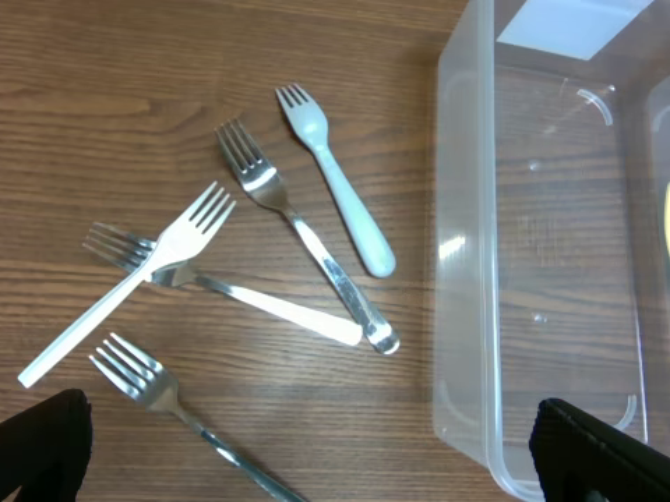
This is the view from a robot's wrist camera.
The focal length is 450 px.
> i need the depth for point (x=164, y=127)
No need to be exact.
32 cm.
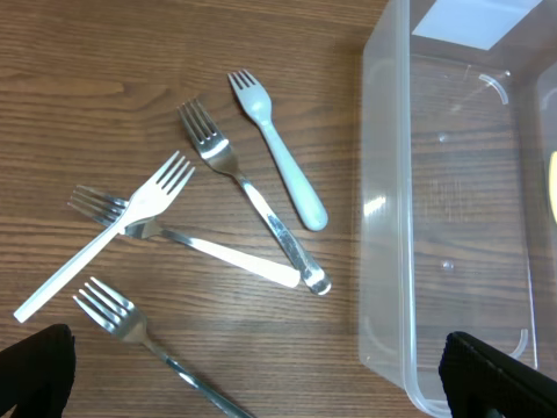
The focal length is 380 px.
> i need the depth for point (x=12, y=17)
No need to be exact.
31 cm.
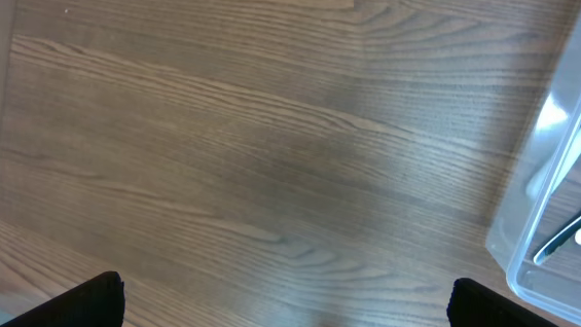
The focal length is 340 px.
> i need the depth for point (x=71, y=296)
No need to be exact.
7 cm.
